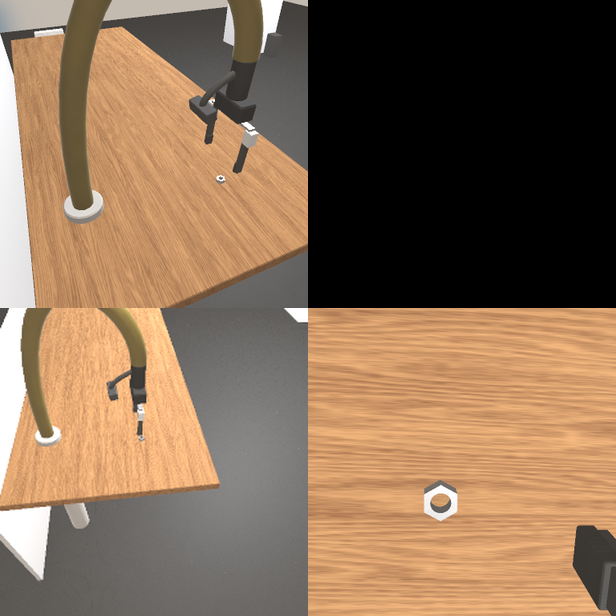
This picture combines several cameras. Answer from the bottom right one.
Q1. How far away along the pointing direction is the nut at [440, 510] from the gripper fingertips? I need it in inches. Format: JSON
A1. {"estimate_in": 3.3}

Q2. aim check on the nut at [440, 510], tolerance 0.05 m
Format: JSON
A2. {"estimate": true}

